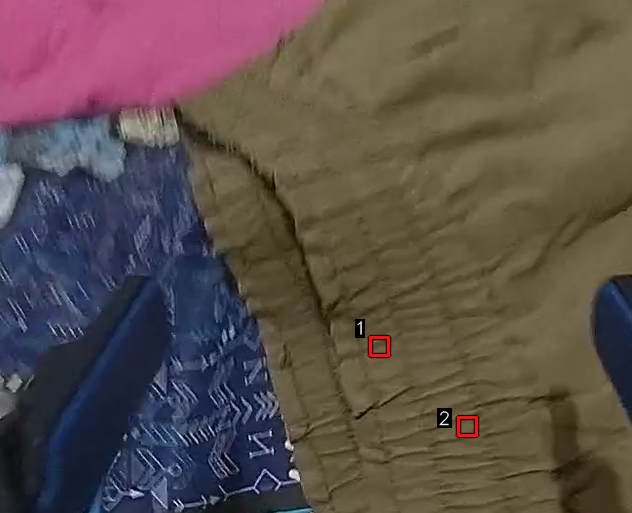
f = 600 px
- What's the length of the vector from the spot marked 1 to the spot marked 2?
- 1.4 inches
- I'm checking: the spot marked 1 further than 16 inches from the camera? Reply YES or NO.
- NO
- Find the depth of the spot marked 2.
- 6.2 inches
